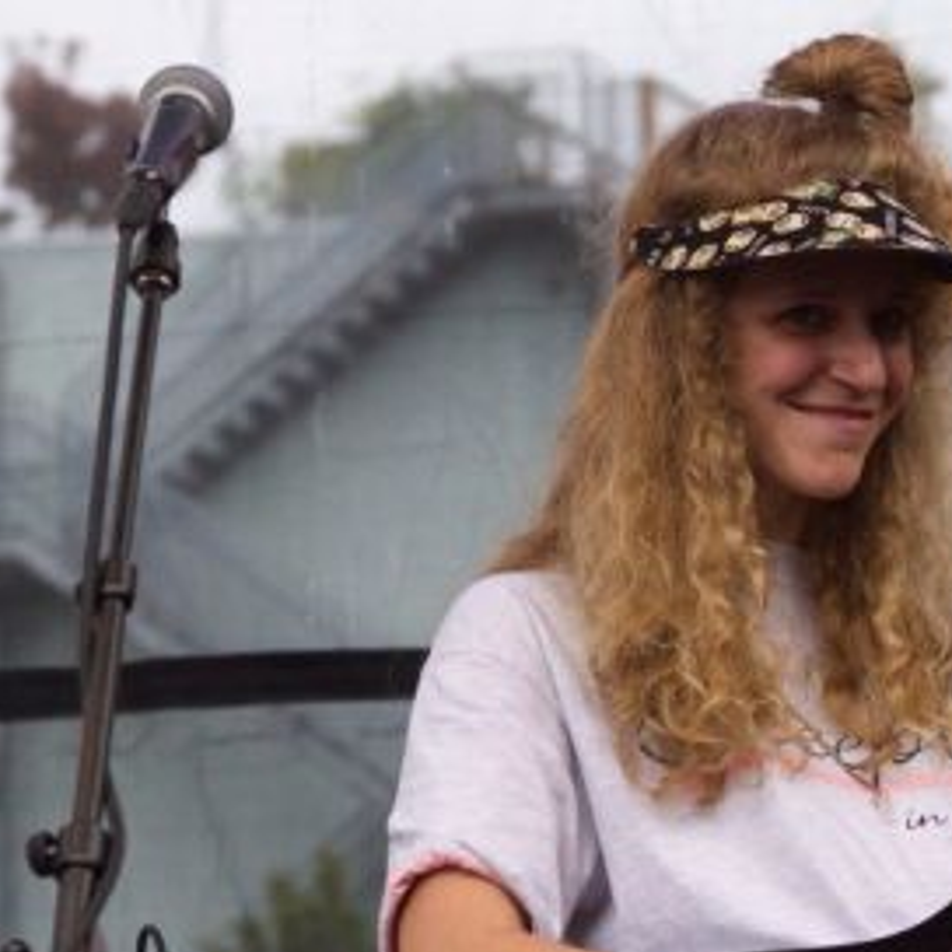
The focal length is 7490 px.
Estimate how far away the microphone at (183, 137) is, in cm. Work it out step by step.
Opposite edges: (178, 63), (148, 226)
Real size across the line of sight ≈ 14.0 cm
Apparent size = √((178 - 148)² + (226 - 63)²) = 166 px
Depth = focal length × real size / apparent size = 7490 × 14.0 / 166 = 631.7 cm
